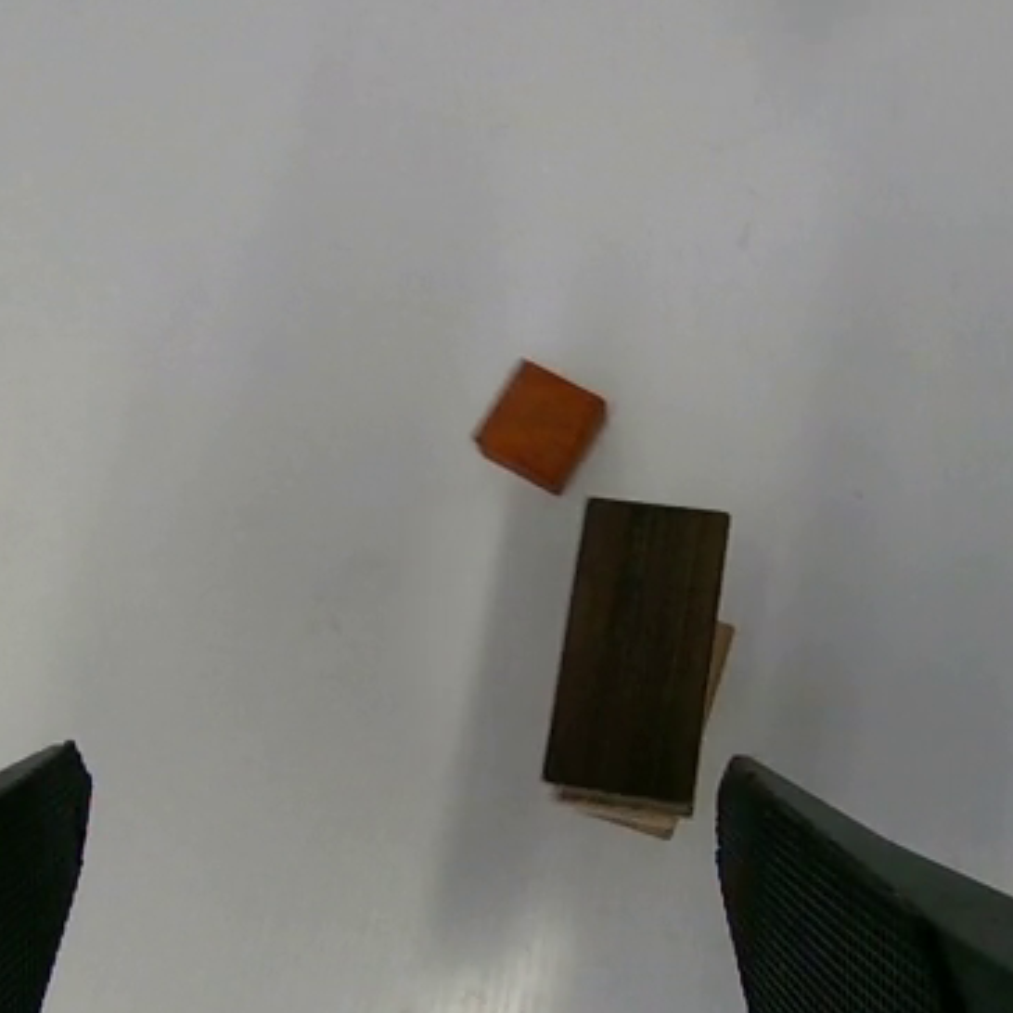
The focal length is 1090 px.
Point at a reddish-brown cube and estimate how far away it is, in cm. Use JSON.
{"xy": [538, 432], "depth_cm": 32.4}
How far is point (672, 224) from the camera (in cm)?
34.4
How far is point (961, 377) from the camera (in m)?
0.318
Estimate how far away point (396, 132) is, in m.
0.369
